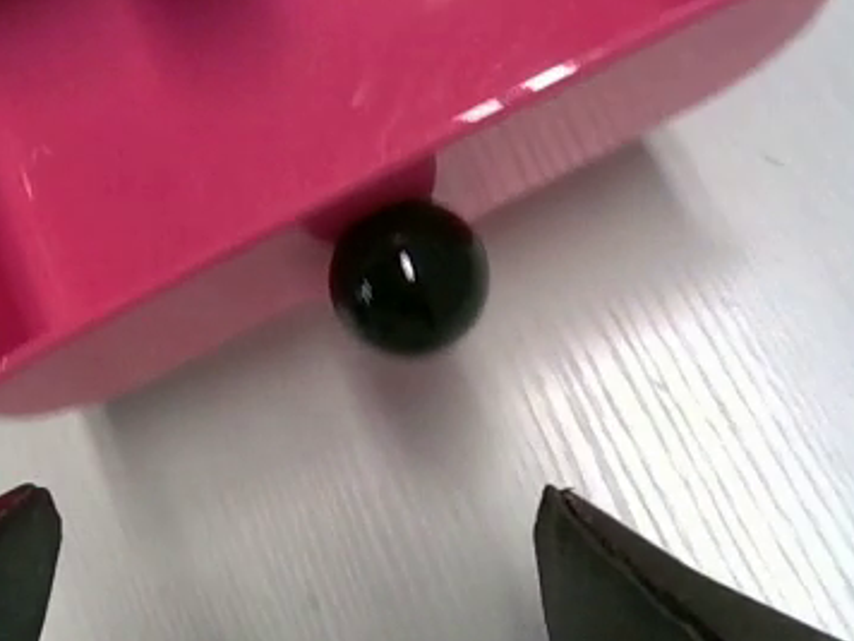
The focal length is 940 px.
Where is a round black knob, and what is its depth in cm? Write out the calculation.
Pixel: (411, 262)
Edge pixels: (329, 278), (488, 278)
Size in the image = 488 - 329 = 159 px
Actual size ≈ 2.9 cm
Distance = focal length · actual size / size in the image = 940 · 2.9 / 159 = 17.1 cm
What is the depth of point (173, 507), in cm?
27.1
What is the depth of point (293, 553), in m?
0.26
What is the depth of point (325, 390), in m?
0.27
